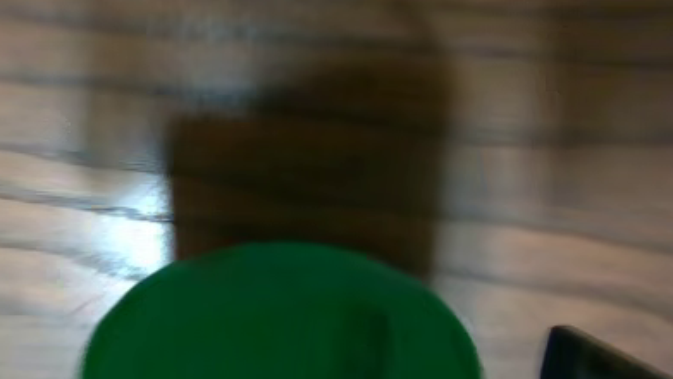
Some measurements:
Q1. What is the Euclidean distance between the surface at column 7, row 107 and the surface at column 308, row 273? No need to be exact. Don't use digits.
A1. seven centimetres

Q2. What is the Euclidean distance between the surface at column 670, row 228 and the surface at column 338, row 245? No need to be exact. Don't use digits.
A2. seven centimetres

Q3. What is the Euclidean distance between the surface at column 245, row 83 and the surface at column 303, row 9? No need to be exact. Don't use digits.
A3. two centimetres

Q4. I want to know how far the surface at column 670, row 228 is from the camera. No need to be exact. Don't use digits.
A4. thirteen centimetres

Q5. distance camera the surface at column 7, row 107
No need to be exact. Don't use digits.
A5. ten centimetres

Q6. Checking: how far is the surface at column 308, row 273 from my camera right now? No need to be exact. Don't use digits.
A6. ten centimetres

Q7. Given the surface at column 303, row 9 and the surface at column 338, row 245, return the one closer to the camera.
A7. the surface at column 303, row 9

